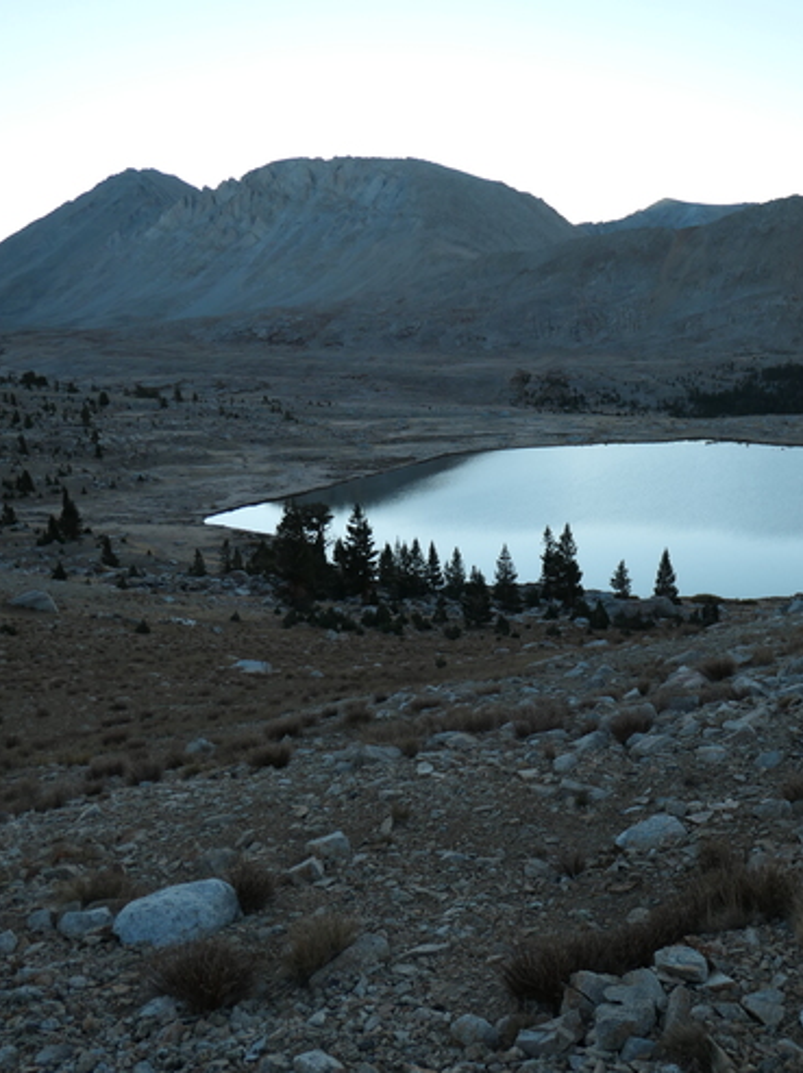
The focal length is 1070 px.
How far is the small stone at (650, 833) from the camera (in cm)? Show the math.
Edges: (614, 844), (682, 822)
Actual span ≈ 38.0 cm
Span in the image = √((682 − 614)² + (844 − 822)²) = 71 px
Depth = focal length × actual span / span in the image = 1070 × 38.0 / 71 = 572.7 cm
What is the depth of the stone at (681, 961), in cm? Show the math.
Edges: (653, 954), (710, 970)
Actual span ≈ 24.0 cm
Span in the image = √((710 − 653)² + (970 − 954)²) = 59 px
Depth = focal length × actual span / span in the image = 1070 × 24.0 / 59 = 435.3 cm
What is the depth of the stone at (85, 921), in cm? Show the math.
Edges: (56, 927), (112, 919)
Actual span ≈ 25.1 cm
Span in the image = √((112 − 56)² + (927 − 919)²) = 57 px
Depth = focal length × actual span / span in the image = 1070 × 25.1 / 57 = 471.2 cm
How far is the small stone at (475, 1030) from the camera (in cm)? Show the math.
Edges: (448, 1032), (497, 1032)
Actual span ≈ 17.7 cm
Span in the image = 497 − 448 = 49 px
Depth = focal length × actual span / span in the image = 1070 × 17.7 / 49 = 386.5 cm
